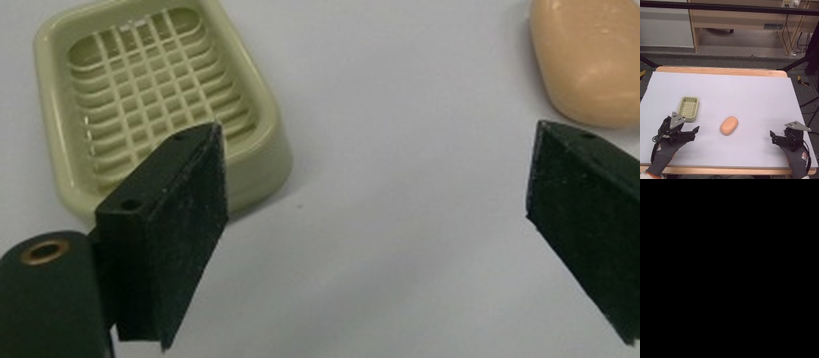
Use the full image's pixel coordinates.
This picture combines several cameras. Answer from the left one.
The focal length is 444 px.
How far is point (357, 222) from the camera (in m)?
0.177
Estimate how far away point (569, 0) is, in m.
0.223
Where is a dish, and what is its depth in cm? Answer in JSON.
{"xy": [157, 96], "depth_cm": 19.7}
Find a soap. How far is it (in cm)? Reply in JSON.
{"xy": [600, 51], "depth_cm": 19.9}
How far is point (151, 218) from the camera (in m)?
0.066
